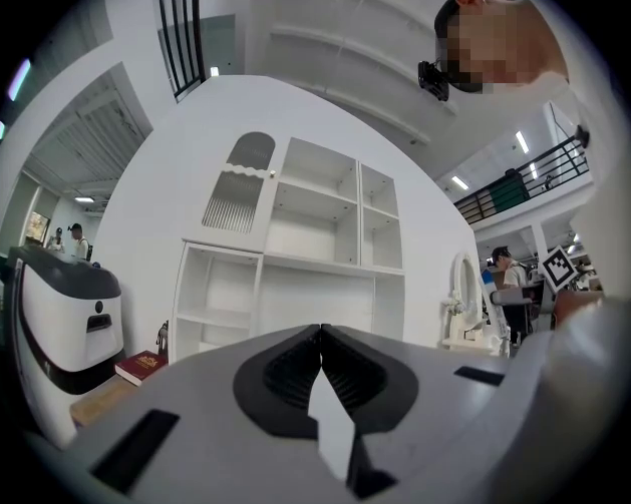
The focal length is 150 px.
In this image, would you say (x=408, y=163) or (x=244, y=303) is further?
(x=408, y=163)

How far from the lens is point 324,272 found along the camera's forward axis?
81.5 cm

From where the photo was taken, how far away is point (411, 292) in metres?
0.98

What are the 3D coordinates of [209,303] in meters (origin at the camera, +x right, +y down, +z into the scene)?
(-0.538, 0.260, 0.655)

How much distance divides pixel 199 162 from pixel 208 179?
1.569 feet

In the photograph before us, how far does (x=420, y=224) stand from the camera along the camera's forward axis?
116.9cm

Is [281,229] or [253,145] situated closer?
[253,145]

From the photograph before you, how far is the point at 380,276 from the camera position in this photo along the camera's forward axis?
0.79 m

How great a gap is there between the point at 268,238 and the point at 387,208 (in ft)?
2.45

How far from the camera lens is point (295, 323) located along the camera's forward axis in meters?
0.76

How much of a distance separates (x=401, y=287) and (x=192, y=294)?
0.96 meters

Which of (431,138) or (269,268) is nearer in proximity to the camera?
(269,268)

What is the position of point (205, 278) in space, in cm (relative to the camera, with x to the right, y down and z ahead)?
(-51.3, 12.2, 61.1)

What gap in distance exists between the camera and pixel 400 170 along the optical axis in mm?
1287

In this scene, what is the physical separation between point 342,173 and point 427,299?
1.16m

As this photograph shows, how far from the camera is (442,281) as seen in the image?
1.13 metres

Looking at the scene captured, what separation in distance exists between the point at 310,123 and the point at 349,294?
1.44 meters

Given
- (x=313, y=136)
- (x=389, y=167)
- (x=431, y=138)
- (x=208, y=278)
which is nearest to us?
(x=208, y=278)

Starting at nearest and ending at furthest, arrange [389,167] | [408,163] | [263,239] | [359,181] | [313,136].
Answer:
[263,239] < [359,181] < [313,136] < [389,167] < [408,163]

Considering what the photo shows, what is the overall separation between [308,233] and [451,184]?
5.83 m

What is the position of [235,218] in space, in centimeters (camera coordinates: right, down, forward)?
(-28.7, -11.8, 49.9)

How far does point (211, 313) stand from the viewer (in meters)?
0.50

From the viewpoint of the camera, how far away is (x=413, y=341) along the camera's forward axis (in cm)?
91.0
